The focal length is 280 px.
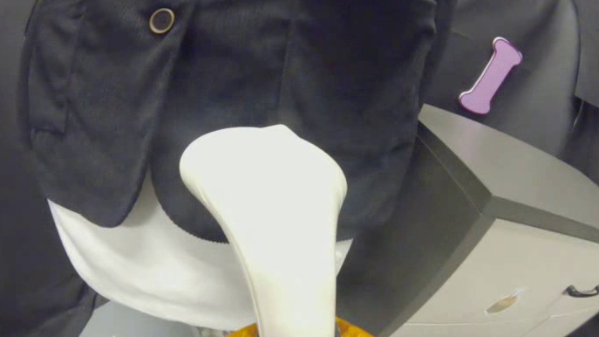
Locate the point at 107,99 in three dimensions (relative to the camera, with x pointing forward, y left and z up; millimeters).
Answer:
(159, 134, 63)

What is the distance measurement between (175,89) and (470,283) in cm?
26.4

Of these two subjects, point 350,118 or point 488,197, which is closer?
point 488,197

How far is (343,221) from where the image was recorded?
0.696ft

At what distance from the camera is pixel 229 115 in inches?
6.94

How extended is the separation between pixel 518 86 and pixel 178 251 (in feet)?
3.222

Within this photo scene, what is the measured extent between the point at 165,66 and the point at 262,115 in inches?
3.09

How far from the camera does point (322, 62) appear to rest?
169 millimetres

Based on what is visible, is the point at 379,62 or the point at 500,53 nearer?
the point at 379,62

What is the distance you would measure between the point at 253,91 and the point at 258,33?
0.047m

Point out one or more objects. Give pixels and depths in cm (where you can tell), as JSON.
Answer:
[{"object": "white garment steamer", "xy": [282, 243]}, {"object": "dark jacket", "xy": [251, 33], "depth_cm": 16.3}, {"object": "patch pocket", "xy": [361, 59], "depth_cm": 16.8}, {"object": "grey cabinet", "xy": [521, 243], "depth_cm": 14.3}]

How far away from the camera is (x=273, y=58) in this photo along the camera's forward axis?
0.169 metres

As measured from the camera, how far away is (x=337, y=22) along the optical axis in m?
0.156

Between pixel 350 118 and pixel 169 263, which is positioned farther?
pixel 169 263

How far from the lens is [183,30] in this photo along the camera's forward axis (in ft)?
0.509

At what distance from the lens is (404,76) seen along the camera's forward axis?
0.179 metres

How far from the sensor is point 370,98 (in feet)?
0.590

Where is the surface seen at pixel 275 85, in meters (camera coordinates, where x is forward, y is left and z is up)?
(0.174, 0.015, 0.062)
